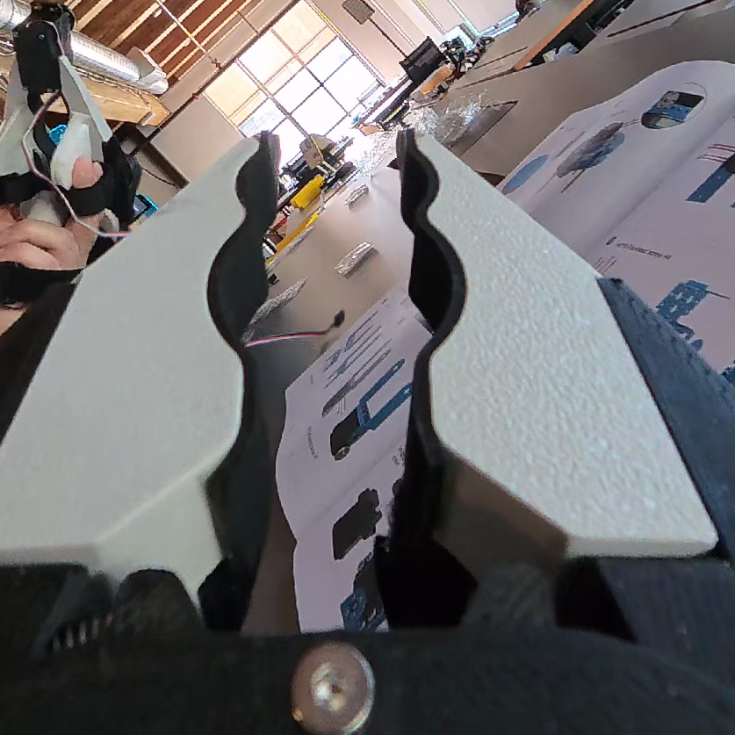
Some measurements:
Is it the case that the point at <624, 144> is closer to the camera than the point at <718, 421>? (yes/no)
No.
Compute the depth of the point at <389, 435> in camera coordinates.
0.312 m, roughly.
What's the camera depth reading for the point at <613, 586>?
The depth is 0.067 m.
